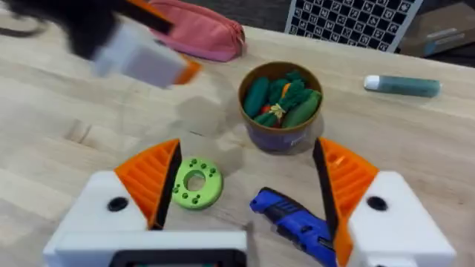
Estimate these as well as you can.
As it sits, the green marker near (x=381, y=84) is 3 centimetres tall.
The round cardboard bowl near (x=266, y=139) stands 9 centimetres high.
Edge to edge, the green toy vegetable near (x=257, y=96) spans 3 centimetres.
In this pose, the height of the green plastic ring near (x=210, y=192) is 2 centimetres.
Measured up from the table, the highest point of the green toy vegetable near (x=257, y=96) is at 8 centimetres.
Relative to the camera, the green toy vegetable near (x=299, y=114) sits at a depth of 43 centimetres.
